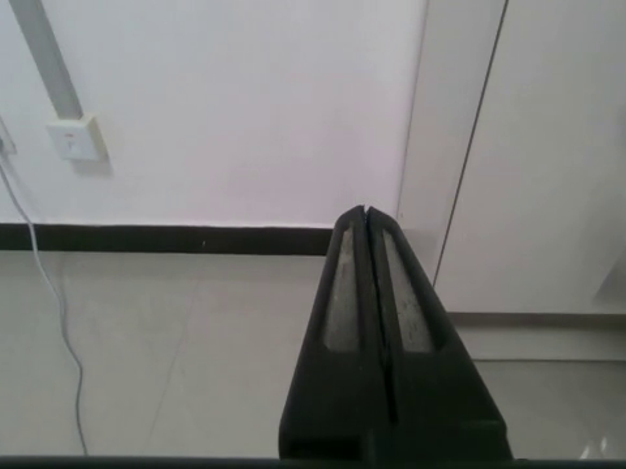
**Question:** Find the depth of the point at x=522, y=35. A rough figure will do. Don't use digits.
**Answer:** three hundred forty millimetres

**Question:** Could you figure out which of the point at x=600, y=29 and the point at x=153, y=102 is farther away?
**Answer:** the point at x=153, y=102

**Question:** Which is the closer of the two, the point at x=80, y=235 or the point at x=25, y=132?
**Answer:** the point at x=25, y=132

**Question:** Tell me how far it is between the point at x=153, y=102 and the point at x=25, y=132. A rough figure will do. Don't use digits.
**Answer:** two hundred fifteen millimetres

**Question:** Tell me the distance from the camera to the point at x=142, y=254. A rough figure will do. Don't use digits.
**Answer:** eight hundred nine millimetres

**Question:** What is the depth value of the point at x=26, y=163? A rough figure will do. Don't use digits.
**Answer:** seven hundred seven millimetres

